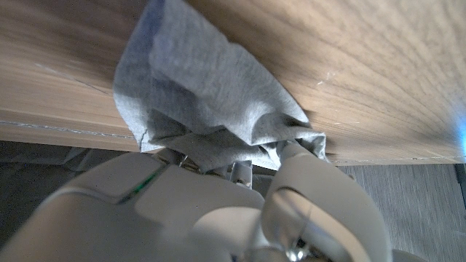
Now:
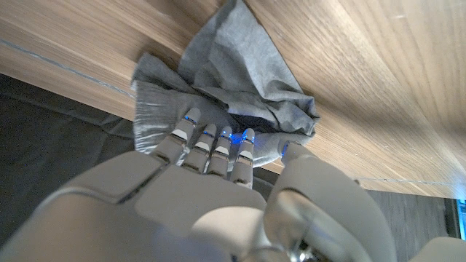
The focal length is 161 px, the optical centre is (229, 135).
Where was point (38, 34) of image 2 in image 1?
out of view
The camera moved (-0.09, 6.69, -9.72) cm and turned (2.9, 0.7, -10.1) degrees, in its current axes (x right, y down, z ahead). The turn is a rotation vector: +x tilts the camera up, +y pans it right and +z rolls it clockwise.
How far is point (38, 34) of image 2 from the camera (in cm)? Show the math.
In image 1: out of view, so can't triangulate
Depth by eye ≈ 23.0 cm
